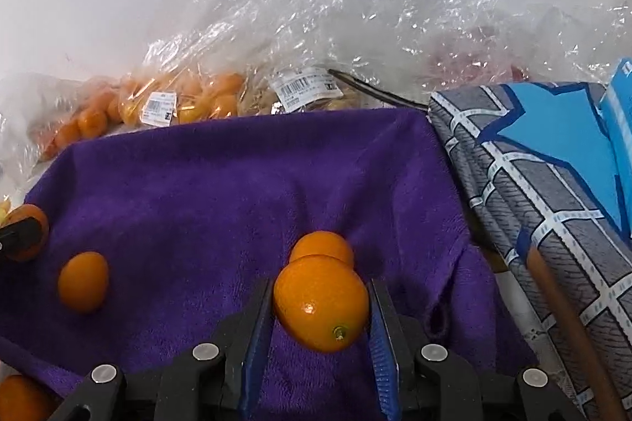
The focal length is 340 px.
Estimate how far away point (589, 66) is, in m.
0.26
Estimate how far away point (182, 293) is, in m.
0.18
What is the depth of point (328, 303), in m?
0.10
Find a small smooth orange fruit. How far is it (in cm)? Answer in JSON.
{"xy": [322, 312], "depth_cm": 10.0}
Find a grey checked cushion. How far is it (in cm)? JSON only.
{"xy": [590, 268], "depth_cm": 10.5}
